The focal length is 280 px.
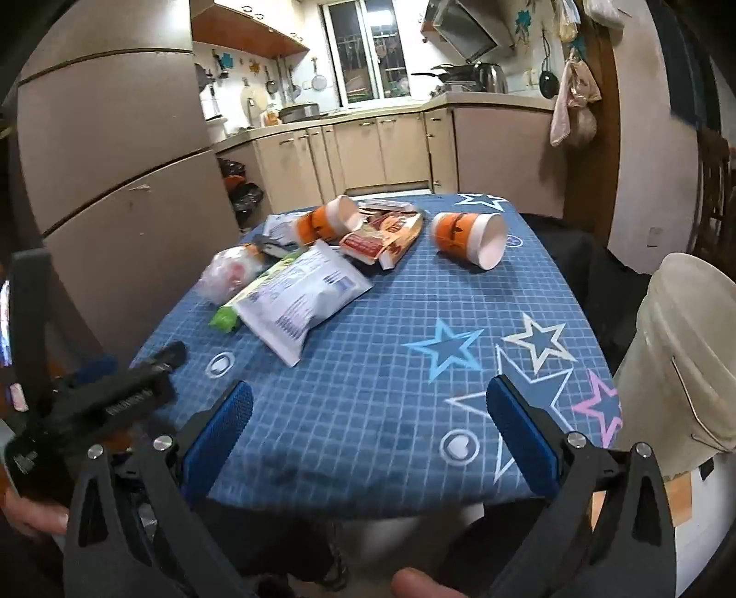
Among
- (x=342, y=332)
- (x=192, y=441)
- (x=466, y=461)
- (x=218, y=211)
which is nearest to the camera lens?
(x=192, y=441)

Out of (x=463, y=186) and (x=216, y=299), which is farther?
(x=463, y=186)

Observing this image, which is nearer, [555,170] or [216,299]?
[216,299]

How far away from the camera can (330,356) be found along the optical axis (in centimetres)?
26.0

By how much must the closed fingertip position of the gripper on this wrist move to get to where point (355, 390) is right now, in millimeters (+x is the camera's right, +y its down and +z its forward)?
(-13, 35, 96)

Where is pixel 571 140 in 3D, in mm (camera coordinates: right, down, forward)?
(701, -573, 672)

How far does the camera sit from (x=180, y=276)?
568 mm

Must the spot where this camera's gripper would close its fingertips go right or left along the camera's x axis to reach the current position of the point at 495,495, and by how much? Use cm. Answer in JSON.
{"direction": "right", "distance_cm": 7.9}

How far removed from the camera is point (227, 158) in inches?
39.59

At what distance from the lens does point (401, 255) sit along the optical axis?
36.8cm

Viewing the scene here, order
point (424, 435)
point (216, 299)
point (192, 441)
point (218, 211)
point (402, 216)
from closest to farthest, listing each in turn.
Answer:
point (192, 441) < point (424, 435) < point (216, 299) < point (402, 216) < point (218, 211)

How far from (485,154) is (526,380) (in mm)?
1018

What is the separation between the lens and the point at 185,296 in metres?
0.42

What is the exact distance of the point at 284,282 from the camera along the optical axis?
0.920ft

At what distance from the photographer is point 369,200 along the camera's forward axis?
491 millimetres

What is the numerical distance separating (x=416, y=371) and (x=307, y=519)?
14.6 cm

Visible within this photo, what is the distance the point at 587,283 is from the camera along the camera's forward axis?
0.65m

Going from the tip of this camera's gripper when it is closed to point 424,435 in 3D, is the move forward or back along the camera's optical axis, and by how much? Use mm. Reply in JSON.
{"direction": "forward", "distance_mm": 54}

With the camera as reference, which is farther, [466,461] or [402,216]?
[402,216]

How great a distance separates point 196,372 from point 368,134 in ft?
8.13

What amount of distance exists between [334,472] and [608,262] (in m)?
0.95

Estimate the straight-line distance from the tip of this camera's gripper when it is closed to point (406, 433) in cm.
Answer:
8.5

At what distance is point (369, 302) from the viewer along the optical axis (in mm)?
316

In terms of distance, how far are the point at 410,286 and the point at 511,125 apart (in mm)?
960

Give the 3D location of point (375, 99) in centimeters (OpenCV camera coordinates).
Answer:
(4.8, -211.1, 236.2)

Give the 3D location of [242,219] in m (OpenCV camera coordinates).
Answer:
(-0.546, -0.359, 1.077)

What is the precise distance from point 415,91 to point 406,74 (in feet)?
0.77
